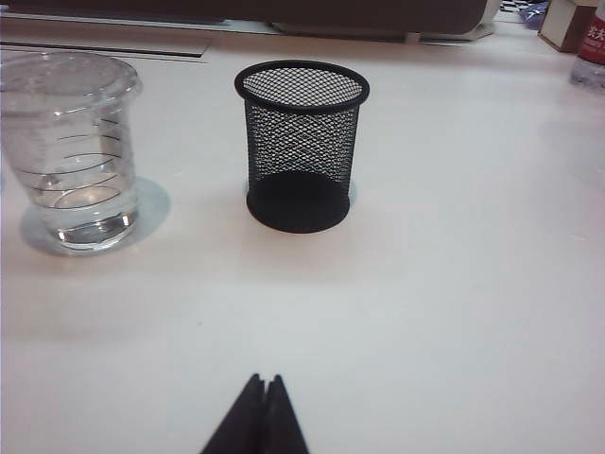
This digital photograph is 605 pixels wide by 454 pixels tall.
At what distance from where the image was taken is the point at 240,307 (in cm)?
25.9

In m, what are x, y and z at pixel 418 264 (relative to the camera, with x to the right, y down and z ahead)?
(0.076, 0.027, 0.298)

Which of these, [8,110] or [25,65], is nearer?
[8,110]

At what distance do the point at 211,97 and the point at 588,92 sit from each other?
50.3 centimetres

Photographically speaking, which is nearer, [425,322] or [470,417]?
[470,417]

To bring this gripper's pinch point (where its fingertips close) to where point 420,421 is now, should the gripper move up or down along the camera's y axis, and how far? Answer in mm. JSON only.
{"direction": "down", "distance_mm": 58}

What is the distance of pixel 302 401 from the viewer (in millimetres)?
215

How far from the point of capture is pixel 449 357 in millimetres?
240

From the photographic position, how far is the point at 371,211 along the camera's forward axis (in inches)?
13.53

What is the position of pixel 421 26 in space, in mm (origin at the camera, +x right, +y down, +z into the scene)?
(182, -320, 696)

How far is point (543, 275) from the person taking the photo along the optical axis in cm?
29.6

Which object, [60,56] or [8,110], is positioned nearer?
[8,110]

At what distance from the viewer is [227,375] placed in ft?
0.736

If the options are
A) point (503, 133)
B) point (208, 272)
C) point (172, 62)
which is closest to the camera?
point (208, 272)

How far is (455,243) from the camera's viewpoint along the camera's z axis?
318mm

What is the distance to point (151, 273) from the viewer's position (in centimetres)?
27.7

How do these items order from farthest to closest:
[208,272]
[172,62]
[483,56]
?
[483,56] → [172,62] → [208,272]

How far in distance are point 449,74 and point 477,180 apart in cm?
28.3

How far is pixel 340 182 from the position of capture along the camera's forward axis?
31.5 cm

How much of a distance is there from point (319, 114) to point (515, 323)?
0.573ft

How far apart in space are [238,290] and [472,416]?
0.482 feet

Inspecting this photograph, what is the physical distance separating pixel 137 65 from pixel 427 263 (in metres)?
0.470

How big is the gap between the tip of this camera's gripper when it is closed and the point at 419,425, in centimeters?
14.3

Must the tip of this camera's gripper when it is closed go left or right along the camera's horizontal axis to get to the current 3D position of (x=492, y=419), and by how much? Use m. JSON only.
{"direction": "right", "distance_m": 0.100}

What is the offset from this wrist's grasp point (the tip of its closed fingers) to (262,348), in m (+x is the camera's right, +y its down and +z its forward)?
(-0.016, 0.031, 0.142)

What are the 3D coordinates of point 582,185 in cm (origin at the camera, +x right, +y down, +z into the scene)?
(25.0, -3.6, 39.3)
